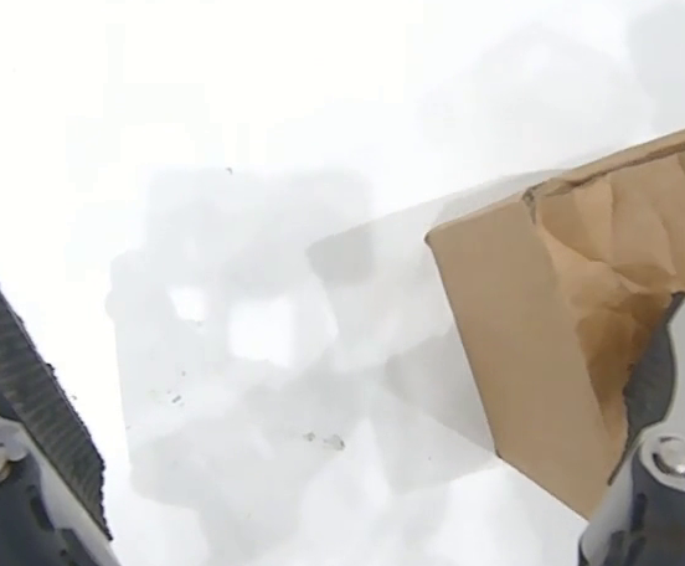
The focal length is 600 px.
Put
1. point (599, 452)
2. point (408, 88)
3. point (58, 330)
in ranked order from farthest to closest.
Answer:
point (408, 88) → point (58, 330) → point (599, 452)

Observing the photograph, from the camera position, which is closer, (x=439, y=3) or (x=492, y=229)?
(x=492, y=229)

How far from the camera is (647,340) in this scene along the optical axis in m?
0.12

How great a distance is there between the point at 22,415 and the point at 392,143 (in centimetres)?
14.1

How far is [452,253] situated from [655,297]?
6.6cm

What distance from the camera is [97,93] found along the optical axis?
0.18 m

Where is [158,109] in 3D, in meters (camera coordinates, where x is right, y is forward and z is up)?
(-0.056, 0.180, 0.053)

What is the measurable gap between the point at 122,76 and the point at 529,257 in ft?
0.43

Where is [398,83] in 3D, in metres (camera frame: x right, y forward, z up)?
(0.019, 0.196, 0.066)

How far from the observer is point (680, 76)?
0.721 ft

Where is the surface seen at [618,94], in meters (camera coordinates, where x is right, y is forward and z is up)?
(0.102, 0.214, 0.069)

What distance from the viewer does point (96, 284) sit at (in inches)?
6.91

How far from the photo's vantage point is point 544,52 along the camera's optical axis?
20.8 centimetres

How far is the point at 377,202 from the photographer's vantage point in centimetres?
19.4

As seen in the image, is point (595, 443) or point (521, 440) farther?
point (521, 440)

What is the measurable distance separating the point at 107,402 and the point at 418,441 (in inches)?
3.83

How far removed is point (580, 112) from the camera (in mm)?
210

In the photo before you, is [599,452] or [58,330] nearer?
[599,452]

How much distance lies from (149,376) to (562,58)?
0.582ft

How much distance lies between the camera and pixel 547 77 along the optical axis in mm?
208

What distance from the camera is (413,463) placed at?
194mm

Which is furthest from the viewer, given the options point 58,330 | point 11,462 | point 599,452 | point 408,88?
point 408,88
